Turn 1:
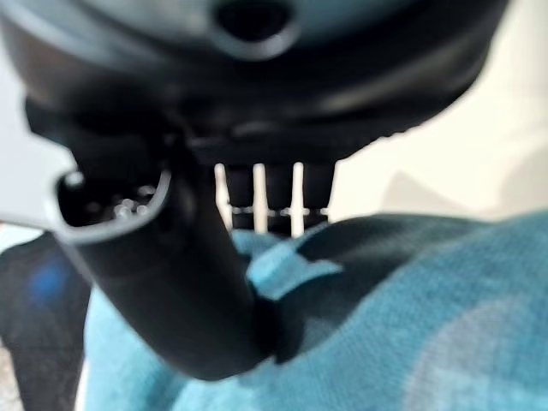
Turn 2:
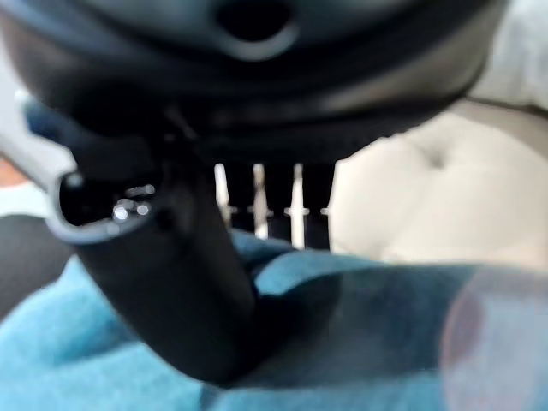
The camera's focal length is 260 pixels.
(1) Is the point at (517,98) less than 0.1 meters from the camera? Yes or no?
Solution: No.
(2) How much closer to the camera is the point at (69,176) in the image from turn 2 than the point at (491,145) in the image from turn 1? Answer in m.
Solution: 0.253
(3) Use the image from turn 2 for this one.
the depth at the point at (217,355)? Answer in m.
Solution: 0.080
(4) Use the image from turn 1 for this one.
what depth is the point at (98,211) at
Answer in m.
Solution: 0.066
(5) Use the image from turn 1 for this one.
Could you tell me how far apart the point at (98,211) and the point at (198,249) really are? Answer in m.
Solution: 0.027
